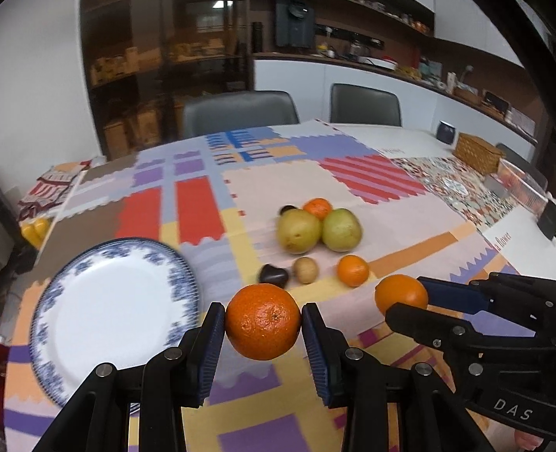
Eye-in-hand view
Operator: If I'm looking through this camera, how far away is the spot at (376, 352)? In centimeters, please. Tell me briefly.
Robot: From where the picture was taken, the spot at (376, 352) is about 18.0 cm away.
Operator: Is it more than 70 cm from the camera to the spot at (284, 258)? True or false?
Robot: false
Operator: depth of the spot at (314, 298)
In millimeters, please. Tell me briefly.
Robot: The spot at (314, 298) has a depth from the camera of 226 mm.
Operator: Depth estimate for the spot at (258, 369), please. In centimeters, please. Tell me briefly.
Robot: Looking through the camera, the spot at (258, 369) is about 16.8 cm away.
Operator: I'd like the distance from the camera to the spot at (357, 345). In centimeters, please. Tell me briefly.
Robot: Along the camera's viewing axis, the spot at (357, 345) is 18.5 cm out.
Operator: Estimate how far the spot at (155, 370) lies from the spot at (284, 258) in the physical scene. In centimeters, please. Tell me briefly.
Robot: The spot at (284, 258) and the spot at (155, 370) are 21.1 cm apart.
